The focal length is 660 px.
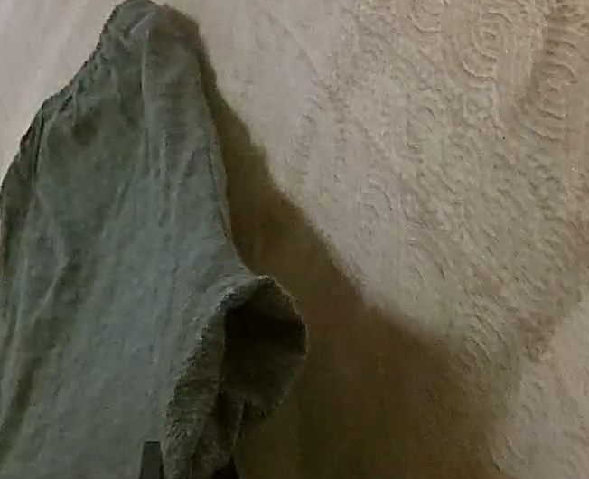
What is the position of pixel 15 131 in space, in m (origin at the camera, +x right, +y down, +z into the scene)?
(-0.255, -0.104, 0.586)

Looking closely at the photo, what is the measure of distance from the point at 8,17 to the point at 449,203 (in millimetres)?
699

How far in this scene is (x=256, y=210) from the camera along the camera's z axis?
0.27 meters

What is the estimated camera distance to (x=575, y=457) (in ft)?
0.50

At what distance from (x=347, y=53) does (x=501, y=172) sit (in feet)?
0.30

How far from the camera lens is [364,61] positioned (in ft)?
0.81

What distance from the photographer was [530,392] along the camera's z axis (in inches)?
6.62

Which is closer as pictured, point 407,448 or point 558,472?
point 558,472

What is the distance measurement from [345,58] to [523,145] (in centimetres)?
9.3

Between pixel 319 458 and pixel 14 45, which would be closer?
pixel 319 458

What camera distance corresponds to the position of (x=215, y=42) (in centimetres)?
32.9

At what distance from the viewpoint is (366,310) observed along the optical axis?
22.0 centimetres

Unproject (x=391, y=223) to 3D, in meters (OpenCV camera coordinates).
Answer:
(0.032, -0.005, 0.220)

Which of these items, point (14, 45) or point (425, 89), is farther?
point (14, 45)

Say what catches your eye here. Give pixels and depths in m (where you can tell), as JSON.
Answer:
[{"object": "textured cream bedspread", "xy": [549, 33], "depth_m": 0.186}, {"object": "grey-green garment", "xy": [97, 234]}]

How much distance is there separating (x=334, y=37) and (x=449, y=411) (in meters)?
0.15

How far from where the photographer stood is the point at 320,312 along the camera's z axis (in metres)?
0.23

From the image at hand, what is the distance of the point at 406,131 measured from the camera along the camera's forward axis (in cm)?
22.3
